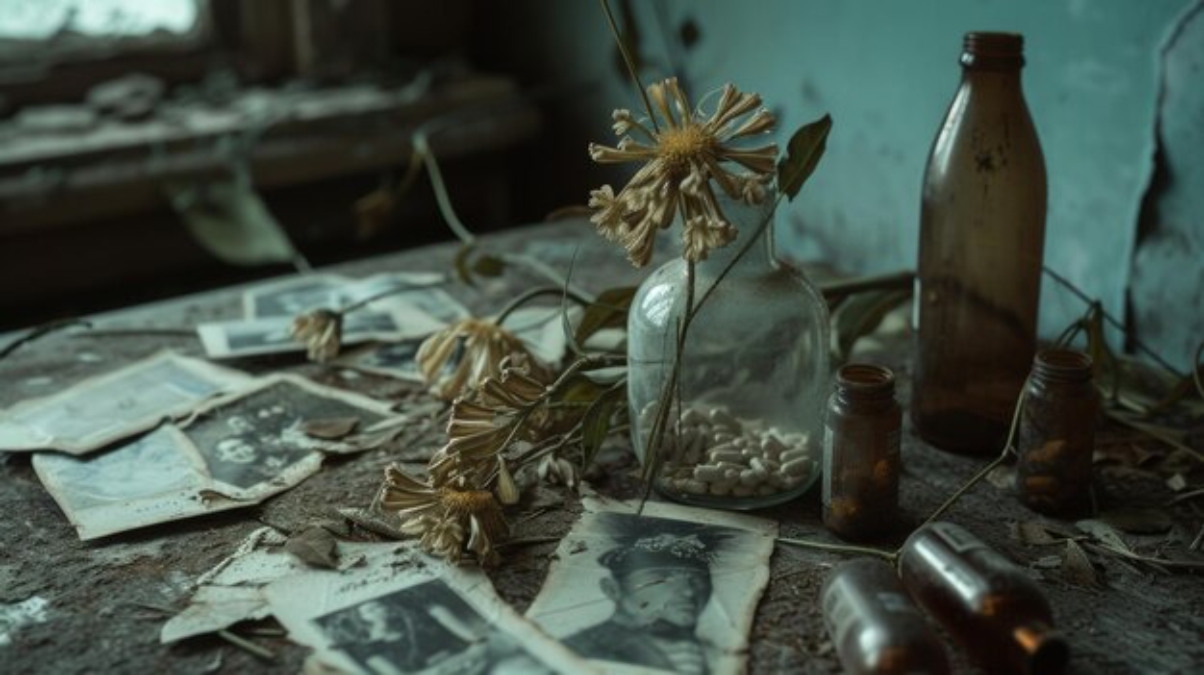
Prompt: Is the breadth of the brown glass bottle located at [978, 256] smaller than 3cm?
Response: no

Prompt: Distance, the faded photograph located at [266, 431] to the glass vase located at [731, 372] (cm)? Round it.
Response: 23cm

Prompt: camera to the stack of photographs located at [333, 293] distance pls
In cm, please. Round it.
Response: 111cm

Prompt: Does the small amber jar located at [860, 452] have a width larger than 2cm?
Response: yes

